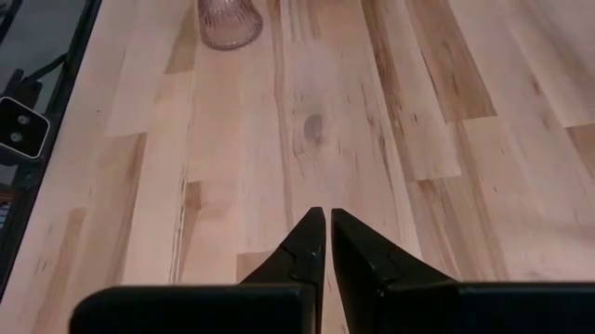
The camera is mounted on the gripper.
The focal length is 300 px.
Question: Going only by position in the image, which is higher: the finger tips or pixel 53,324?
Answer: the finger tips

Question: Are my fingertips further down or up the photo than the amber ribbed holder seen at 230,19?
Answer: down

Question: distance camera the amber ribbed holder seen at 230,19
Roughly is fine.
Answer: 302 mm

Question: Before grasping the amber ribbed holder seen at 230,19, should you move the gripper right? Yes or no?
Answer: no

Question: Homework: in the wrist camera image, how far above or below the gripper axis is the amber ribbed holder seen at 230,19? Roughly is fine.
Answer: up: 91 mm

